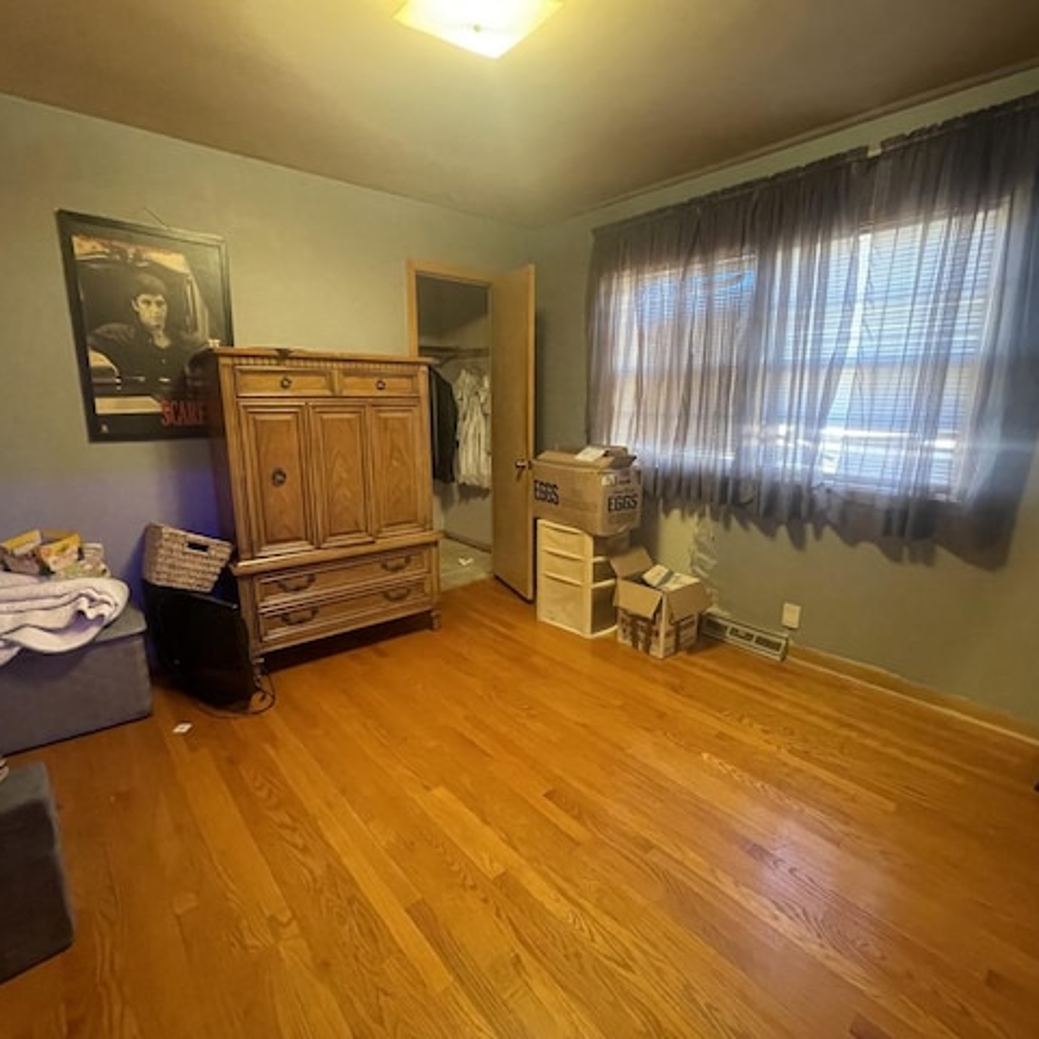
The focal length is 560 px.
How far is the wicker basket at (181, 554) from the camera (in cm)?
242.2
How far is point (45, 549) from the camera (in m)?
2.119
